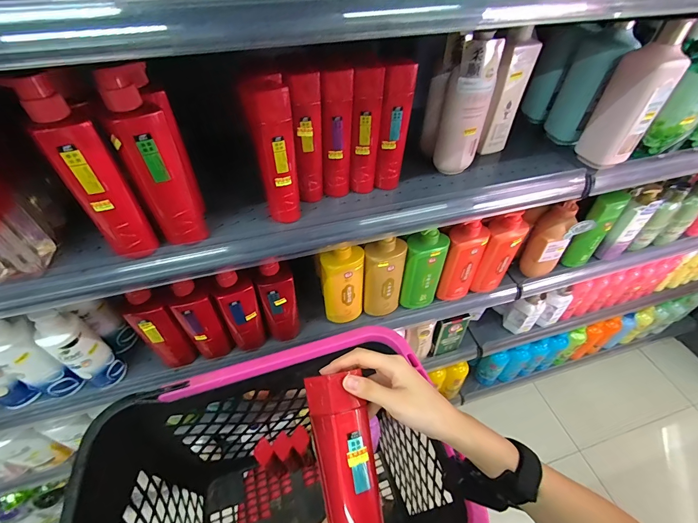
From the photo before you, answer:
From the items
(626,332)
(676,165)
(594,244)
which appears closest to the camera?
(676,165)

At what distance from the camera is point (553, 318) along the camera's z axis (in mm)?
1123

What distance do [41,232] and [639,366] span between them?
2161 mm

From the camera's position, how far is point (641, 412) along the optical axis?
1676mm

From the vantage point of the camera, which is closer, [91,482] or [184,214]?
[184,214]

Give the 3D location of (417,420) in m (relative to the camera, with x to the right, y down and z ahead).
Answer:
(0.065, 0.152, 0.320)

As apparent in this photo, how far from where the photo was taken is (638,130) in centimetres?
56.5

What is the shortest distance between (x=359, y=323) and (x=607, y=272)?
2.532 feet

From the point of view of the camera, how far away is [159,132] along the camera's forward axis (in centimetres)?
39.0

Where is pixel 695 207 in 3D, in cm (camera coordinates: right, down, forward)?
(89.9, -13.9, 87.0)

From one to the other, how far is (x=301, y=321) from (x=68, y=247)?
1.477ft

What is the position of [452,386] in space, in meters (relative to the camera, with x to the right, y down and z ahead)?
(0.384, 0.465, 1.247)

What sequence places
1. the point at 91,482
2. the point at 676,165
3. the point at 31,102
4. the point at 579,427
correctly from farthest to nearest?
the point at 579,427 > the point at 676,165 > the point at 91,482 > the point at 31,102

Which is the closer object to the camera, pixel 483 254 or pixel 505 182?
pixel 505 182

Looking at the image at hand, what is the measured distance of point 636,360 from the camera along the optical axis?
5.137 ft

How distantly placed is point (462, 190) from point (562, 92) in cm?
30.1

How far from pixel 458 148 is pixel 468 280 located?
1.056 feet

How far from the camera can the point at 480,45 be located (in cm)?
45.6

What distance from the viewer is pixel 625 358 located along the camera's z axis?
1582 millimetres

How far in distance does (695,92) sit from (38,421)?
1413 millimetres

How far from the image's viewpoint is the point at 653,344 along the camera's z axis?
158.3cm

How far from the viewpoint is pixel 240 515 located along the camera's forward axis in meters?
0.819

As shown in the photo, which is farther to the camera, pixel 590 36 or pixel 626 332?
pixel 626 332
